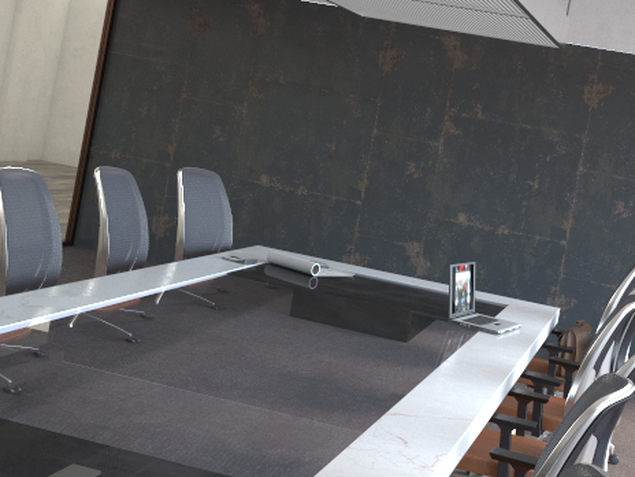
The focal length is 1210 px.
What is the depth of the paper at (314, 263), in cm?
690.0
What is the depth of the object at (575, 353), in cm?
669.1
